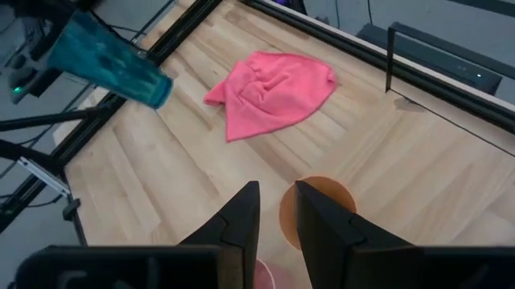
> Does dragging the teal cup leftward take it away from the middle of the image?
yes
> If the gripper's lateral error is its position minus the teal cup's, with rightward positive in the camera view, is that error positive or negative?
positive
